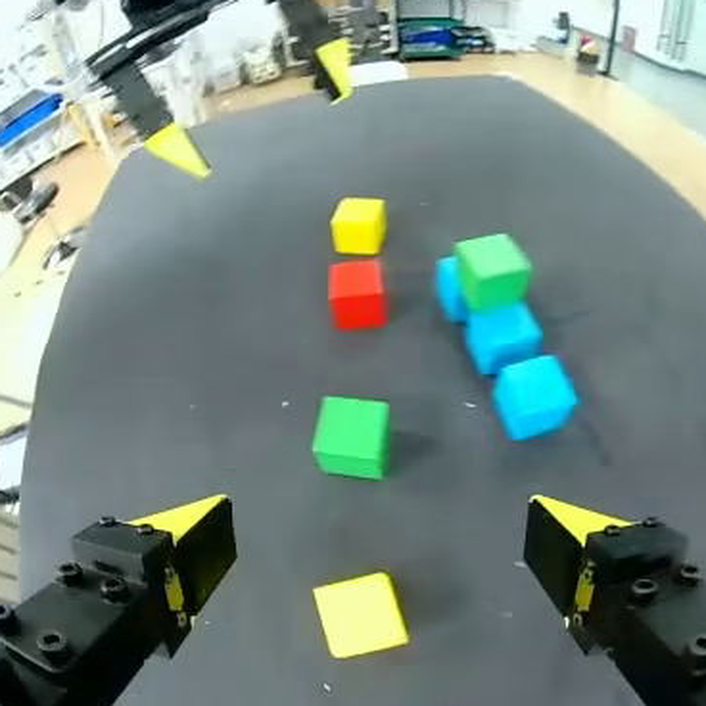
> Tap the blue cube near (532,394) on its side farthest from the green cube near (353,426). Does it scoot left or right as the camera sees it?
Left.
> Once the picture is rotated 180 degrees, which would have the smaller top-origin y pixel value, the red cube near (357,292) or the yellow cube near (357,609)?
The yellow cube.
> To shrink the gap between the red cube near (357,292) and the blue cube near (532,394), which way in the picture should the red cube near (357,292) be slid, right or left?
Right.
